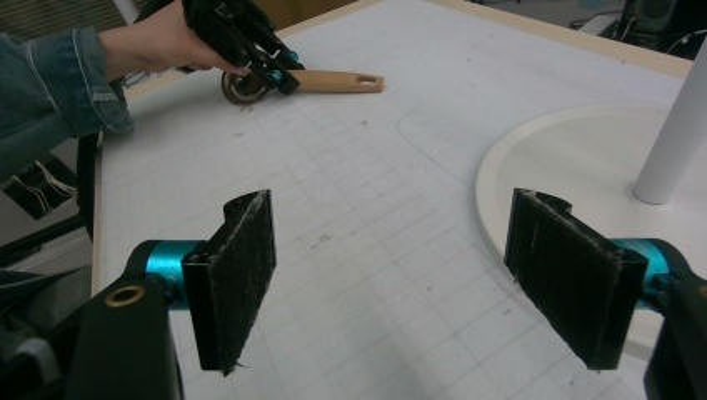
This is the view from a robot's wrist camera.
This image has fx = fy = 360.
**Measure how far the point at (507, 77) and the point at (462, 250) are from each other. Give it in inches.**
Approx. 8.9 in

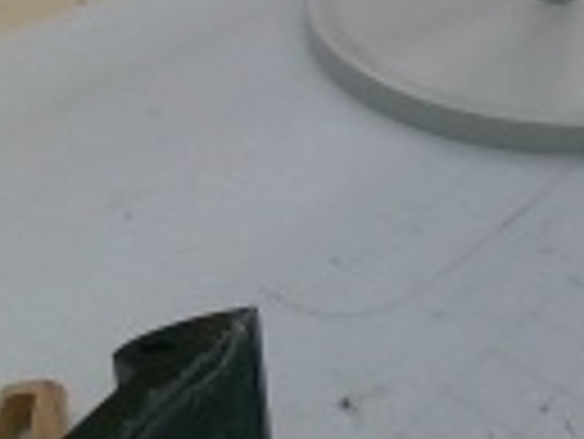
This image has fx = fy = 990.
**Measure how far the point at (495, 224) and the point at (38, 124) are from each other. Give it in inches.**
Approx. 6.7 in

